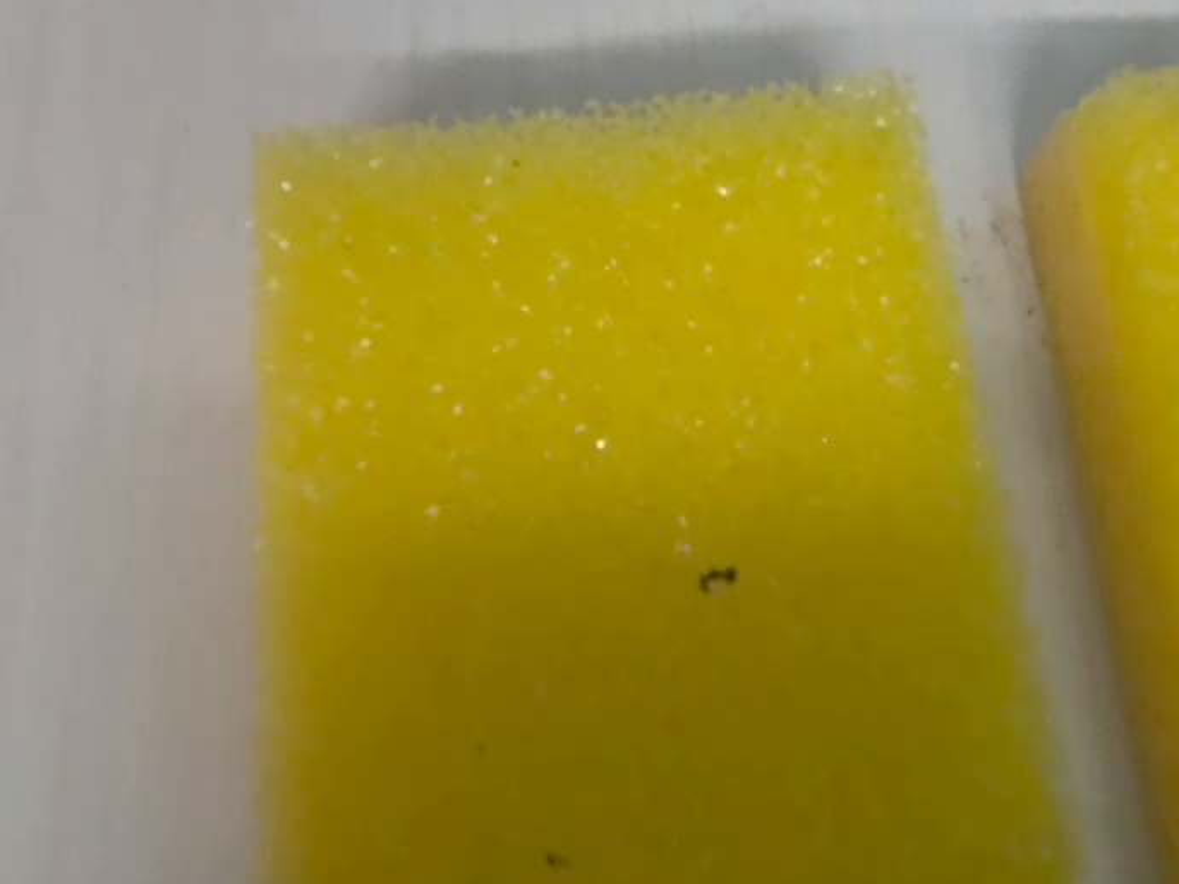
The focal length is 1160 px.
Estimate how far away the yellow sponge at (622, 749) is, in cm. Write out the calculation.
True size ~ 6.6 cm
Opposite edges: (269, 759), (1049, 737)
Size in the image = sqrt((1049 - 269)**2 + (759 - 737)**2) = 780 px
Depth = focal length * true size / size in the image = 1160 * 6.6 / 780 = 9.8 cm
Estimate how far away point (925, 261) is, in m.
0.113
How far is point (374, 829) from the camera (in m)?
0.095
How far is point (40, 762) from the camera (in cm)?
11.4
